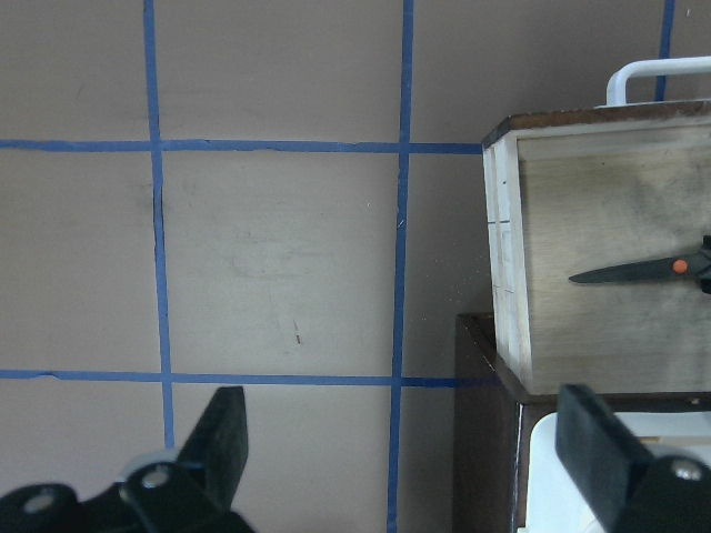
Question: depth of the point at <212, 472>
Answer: 114 millimetres

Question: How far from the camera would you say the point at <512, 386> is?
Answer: 341 millimetres

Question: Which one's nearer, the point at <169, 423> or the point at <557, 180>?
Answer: the point at <557, 180>

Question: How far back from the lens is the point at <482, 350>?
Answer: 414 millimetres

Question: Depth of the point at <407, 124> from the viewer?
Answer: 497 millimetres

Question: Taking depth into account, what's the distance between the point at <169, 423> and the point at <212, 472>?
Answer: 482 millimetres

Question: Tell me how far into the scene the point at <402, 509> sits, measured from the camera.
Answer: 561 millimetres

